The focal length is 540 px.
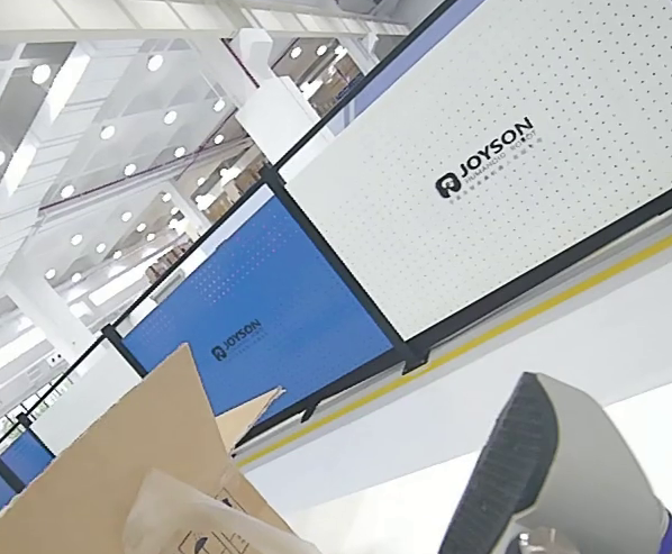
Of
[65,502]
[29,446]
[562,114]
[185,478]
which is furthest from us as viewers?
[29,446]

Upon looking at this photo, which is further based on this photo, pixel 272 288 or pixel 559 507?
pixel 272 288

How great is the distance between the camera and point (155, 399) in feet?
1.160

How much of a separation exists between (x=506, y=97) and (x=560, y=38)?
0.253m

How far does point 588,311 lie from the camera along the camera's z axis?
1.948m

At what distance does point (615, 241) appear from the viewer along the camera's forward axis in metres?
2.304

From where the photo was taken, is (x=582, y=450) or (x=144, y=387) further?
(x=144, y=387)

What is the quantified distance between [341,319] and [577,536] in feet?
8.342

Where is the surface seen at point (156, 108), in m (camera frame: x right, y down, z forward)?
(-2.270, -2.075, 6.859)

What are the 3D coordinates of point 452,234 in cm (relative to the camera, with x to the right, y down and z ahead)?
(49.0, -15.9, 248.1)

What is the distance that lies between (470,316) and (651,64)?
1148 millimetres

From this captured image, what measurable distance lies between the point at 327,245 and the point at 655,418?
7.288 feet

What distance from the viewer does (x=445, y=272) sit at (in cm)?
254.7

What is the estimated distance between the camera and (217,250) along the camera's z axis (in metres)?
2.645

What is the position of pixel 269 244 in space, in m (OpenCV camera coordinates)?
(-0.326, -0.128, 2.586)

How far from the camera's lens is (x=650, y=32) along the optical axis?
2.029 metres

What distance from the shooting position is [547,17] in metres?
2.107

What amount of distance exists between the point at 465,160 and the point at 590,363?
3.356 feet

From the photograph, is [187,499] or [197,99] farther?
[197,99]

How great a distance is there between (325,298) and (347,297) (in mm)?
108

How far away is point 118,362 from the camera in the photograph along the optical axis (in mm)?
2879

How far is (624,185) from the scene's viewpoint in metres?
2.225

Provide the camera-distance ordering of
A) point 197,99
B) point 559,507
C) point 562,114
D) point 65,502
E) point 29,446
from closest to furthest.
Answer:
point 559,507 → point 65,502 → point 562,114 → point 29,446 → point 197,99
